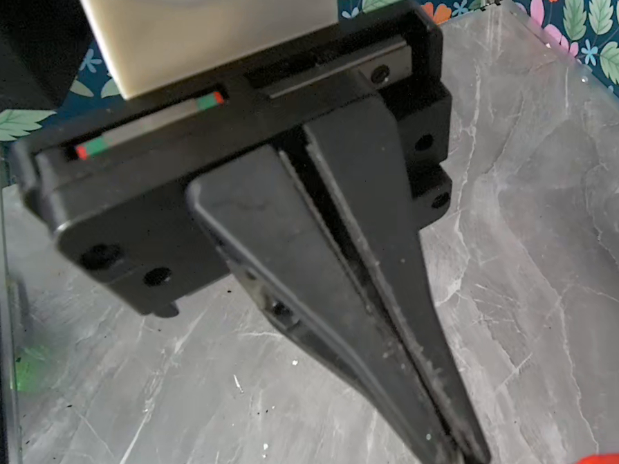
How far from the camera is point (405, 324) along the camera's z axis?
0.10 meters

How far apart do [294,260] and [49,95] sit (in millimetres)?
108

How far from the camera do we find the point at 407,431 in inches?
3.73

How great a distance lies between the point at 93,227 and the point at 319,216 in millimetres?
43

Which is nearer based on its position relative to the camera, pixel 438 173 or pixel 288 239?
pixel 288 239

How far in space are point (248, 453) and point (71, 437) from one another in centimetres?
15.5

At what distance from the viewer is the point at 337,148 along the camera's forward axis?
108 millimetres

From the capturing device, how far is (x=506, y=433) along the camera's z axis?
36.7 cm

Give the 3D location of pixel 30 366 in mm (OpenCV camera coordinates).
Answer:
(-241, 118, 532)

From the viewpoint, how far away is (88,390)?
502 millimetres

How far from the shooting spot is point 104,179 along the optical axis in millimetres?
111

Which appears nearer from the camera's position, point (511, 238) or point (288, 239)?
point (288, 239)

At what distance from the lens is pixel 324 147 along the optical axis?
0.11 meters

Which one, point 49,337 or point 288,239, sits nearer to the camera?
point 288,239

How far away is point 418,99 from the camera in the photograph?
0.14 metres

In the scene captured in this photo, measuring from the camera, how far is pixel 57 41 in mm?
167

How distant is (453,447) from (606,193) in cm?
49.0

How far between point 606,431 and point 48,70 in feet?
1.37

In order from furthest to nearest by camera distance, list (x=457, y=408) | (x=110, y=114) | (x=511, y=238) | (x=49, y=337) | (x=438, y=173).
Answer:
(x=49, y=337), (x=511, y=238), (x=438, y=173), (x=110, y=114), (x=457, y=408)

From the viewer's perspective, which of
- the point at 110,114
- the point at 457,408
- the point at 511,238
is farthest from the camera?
the point at 511,238

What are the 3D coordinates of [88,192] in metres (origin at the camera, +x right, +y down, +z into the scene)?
(-0.040, -0.007, 0.110)

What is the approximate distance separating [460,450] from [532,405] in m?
0.34

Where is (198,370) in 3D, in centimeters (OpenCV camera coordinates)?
(-9.3, 12.1, 48.2)
